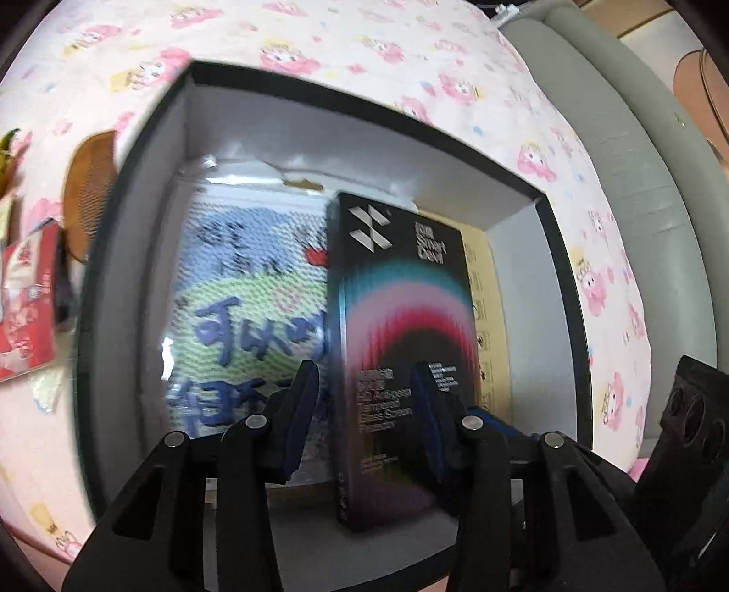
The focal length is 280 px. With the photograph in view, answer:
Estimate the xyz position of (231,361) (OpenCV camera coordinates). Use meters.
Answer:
(-0.064, 0.032, 0.123)

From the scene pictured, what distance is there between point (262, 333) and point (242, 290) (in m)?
0.024

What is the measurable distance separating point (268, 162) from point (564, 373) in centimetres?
28.3

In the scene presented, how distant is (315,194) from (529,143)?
419 mm

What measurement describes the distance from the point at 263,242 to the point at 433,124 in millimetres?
302

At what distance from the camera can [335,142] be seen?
157mm

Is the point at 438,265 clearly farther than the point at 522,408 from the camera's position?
No

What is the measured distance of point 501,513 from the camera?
41mm

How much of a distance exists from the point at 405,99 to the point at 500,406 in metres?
0.379

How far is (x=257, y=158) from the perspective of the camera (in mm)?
160

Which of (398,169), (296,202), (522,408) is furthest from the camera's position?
(522,408)

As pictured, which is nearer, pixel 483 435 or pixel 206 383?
pixel 483 435

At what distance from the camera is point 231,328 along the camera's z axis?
0.417ft

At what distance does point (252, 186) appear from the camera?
15.3 centimetres

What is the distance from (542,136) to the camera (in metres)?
0.399

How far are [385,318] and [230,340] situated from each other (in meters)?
0.078

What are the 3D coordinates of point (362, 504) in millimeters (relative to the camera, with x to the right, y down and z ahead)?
(-1, 102, 110)

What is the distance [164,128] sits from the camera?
0.283 ft

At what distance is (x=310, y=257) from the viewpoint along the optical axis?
0.508 feet

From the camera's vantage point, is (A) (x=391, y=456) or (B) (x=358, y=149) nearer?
(A) (x=391, y=456)

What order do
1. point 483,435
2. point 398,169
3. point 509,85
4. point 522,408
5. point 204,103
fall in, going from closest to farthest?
1. point 483,435
2. point 204,103
3. point 398,169
4. point 522,408
5. point 509,85

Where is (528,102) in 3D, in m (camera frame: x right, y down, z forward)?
(0.362, -0.428, 0.433)

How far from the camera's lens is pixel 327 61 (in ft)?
0.881
